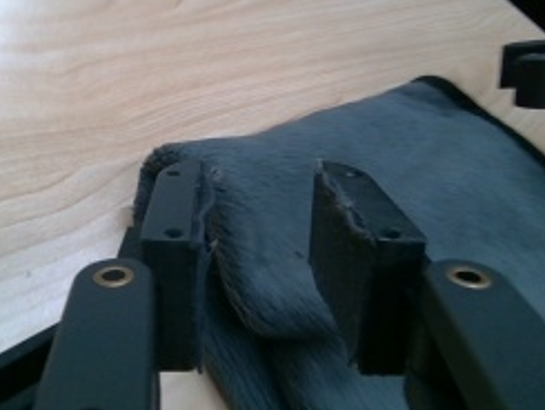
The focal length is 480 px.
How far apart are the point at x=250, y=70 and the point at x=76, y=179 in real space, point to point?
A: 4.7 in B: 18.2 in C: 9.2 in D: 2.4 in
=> A
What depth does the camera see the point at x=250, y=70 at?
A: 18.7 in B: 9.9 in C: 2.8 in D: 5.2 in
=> B
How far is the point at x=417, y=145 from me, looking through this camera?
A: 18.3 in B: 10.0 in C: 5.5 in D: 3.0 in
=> B
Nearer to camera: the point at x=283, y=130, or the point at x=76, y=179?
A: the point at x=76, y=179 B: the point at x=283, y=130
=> A
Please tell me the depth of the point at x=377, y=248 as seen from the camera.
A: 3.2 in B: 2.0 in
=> A
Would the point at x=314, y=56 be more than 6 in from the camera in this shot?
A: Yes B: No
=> A
